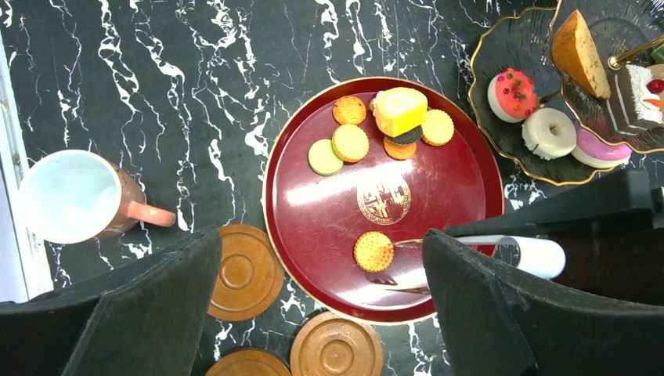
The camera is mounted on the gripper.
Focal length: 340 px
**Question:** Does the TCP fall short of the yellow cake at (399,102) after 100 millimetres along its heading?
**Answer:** Yes

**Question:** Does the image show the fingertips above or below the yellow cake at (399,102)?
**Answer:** Below

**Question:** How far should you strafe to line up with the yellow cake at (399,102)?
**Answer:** Right 9.0 centimetres

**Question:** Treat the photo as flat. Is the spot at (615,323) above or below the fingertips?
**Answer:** Below

